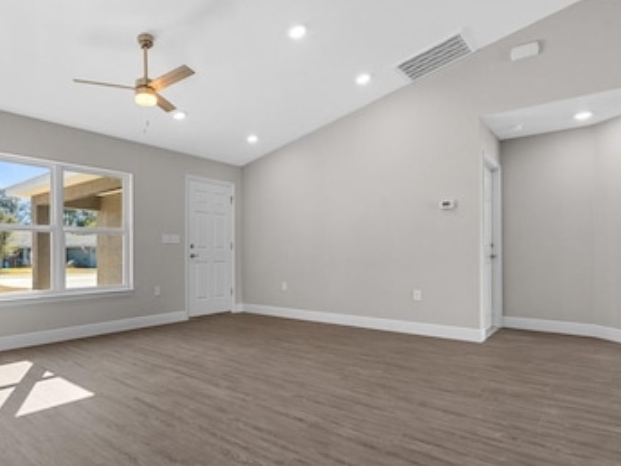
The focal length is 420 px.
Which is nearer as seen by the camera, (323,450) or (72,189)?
(323,450)

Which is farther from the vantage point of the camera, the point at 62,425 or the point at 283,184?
the point at 283,184

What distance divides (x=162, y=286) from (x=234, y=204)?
2.07 meters

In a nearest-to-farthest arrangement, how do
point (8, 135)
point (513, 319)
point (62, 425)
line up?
point (62, 425)
point (8, 135)
point (513, 319)

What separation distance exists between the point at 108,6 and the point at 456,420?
3730 mm

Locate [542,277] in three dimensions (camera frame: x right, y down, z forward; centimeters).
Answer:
(280, 61, 597)

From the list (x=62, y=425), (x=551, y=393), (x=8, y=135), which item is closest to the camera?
(x=62, y=425)

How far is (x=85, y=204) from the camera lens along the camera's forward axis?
496 cm

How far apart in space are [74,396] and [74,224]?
2.71 meters

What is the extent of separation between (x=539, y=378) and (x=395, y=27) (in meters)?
3.34

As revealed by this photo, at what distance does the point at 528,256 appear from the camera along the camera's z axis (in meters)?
6.09

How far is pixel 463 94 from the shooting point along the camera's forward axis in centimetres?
536

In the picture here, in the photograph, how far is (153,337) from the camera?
483 centimetres

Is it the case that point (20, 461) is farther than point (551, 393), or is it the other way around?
point (551, 393)

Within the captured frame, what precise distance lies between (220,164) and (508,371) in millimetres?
4996

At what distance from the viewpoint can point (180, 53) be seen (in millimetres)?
3846

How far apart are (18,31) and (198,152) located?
10.9 feet

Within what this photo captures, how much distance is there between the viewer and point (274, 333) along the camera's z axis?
534 centimetres

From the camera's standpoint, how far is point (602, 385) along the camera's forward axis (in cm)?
362

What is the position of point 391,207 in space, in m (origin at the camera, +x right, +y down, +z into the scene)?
(0.94, -0.30, 5.83)

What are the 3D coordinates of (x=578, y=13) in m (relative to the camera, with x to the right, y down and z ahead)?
(2.47, -2.09, 4.80)

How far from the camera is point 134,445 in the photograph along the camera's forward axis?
206 cm

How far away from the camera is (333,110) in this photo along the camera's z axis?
6.00 metres
